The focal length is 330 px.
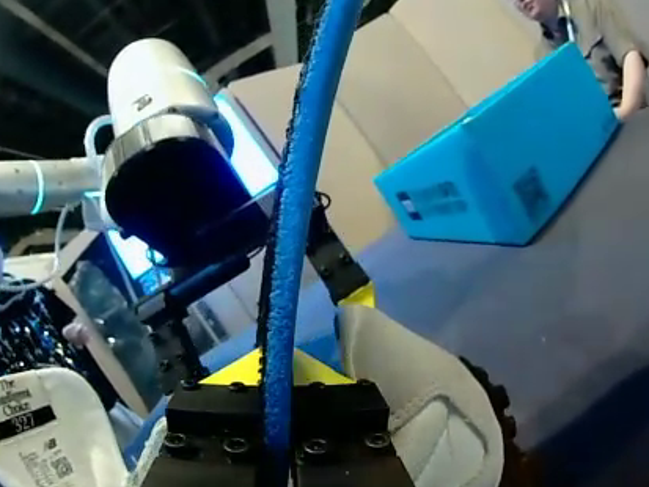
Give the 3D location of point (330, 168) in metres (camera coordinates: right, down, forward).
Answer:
(0.044, -0.463, 2.029)

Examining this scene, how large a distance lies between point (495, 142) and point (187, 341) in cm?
32.1

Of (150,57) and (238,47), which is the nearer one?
(150,57)

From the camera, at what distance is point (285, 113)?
1973 mm

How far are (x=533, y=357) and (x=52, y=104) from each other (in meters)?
5.066

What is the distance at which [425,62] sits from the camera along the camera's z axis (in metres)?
2.163

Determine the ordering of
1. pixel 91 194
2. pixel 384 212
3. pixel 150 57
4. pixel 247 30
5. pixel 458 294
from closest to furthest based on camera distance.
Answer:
pixel 150 57 < pixel 458 294 < pixel 91 194 < pixel 384 212 < pixel 247 30

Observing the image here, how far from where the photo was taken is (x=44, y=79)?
2.614 m

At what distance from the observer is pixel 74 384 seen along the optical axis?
0.362 ft

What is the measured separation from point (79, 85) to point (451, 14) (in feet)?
14.453

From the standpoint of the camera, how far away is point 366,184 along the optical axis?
2140mm

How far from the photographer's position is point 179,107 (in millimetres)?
210

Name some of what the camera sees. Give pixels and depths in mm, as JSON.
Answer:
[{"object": "insole", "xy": [297, 222], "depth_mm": 67}]

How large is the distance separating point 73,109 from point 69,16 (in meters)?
1.542

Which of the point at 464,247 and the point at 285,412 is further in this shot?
the point at 464,247

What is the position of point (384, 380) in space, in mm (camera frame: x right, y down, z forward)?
(19, 42, 94)

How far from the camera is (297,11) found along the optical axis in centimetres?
438.4

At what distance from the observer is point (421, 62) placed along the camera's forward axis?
216.3 cm
